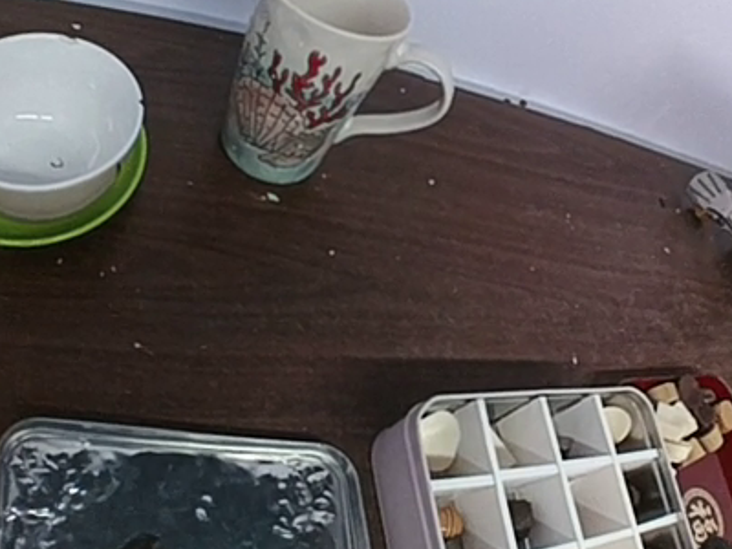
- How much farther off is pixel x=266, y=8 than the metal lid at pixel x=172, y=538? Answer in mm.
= 44
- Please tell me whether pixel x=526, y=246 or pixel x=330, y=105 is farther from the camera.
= pixel x=526, y=246
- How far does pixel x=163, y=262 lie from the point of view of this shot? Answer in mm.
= 352
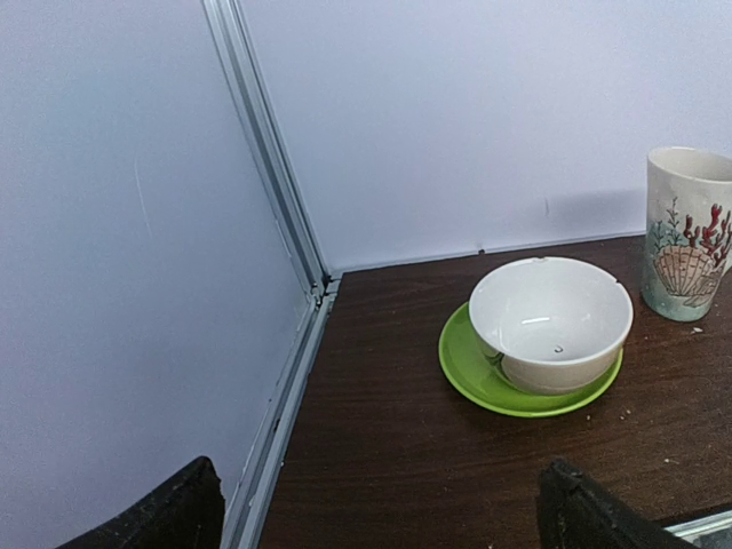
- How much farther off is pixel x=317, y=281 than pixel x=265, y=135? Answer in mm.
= 99
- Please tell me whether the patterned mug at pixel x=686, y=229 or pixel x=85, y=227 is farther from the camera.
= patterned mug at pixel x=686, y=229
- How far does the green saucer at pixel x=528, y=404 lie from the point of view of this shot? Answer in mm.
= 246
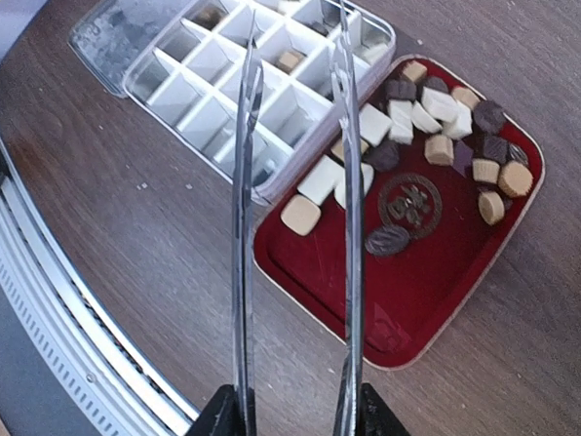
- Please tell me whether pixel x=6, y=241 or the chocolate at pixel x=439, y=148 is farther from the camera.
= pixel x=6, y=241
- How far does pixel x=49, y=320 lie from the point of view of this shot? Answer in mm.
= 303
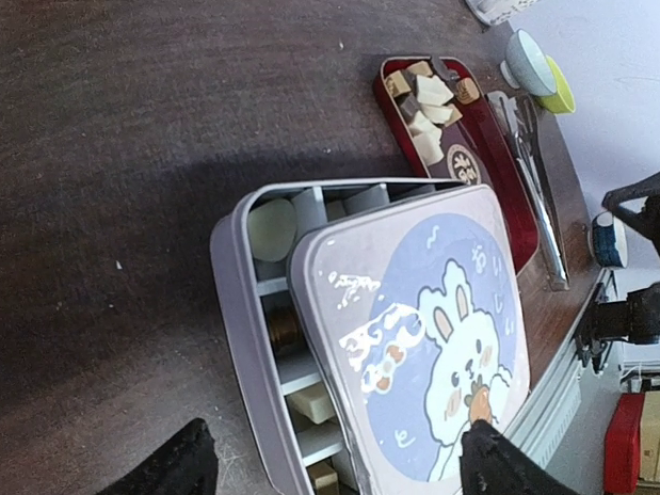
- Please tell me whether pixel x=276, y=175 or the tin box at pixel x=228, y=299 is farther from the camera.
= pixel x=276, y=175
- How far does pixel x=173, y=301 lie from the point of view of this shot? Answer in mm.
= 179
